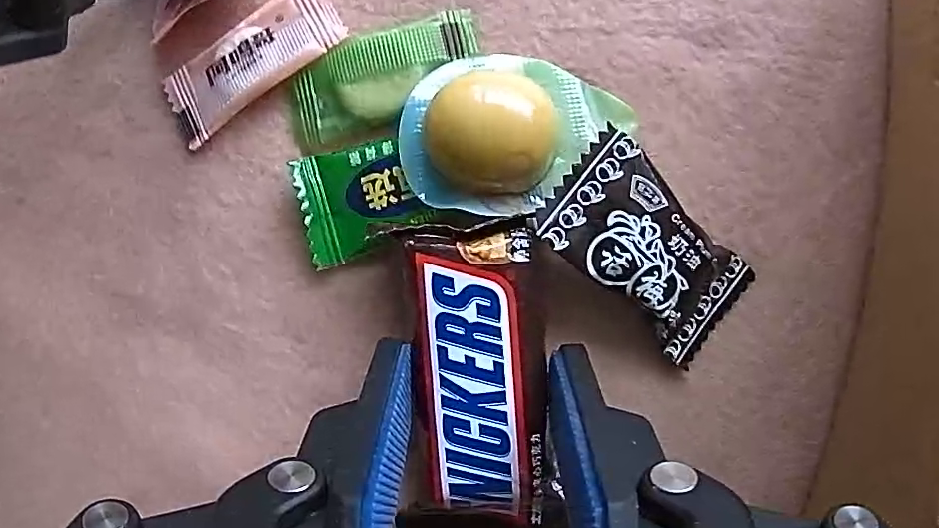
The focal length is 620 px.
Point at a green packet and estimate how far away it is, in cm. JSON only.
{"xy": [350, 94], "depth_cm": 13.8}
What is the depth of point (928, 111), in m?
0.11
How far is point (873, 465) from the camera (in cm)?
9.8
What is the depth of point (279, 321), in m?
0.14
